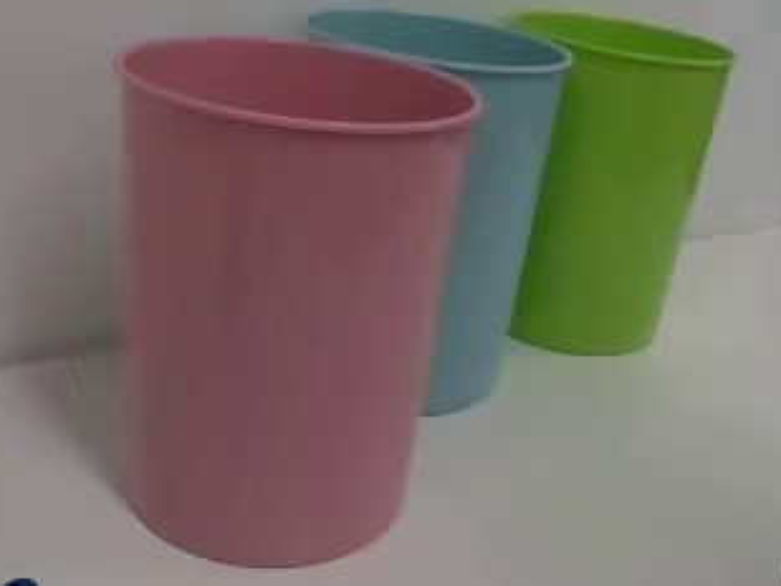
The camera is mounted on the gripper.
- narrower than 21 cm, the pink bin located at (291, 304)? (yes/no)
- yes
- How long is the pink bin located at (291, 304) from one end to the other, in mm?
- around 270 mm
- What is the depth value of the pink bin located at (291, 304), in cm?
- around 42 cm
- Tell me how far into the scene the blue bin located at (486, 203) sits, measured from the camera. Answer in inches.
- around 23 in
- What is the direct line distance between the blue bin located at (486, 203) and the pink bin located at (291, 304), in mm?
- around 191 mm
